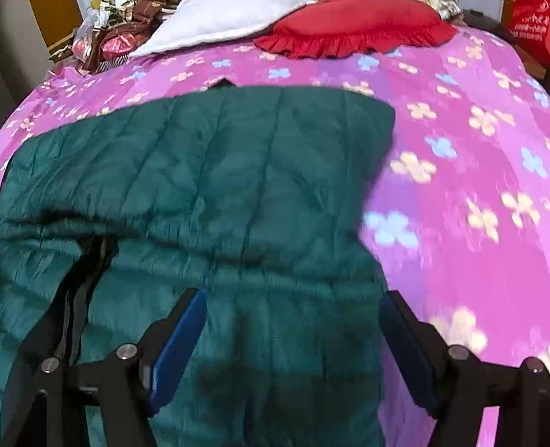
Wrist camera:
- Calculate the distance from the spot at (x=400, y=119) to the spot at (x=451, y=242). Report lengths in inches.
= 6.8
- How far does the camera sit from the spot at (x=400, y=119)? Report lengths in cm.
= 30.0
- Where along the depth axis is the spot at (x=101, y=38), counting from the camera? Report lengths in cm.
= 69.8
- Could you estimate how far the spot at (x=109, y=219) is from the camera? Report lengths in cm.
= 17.6
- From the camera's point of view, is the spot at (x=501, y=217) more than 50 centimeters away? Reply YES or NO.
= NO
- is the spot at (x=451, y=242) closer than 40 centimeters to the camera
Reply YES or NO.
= YES
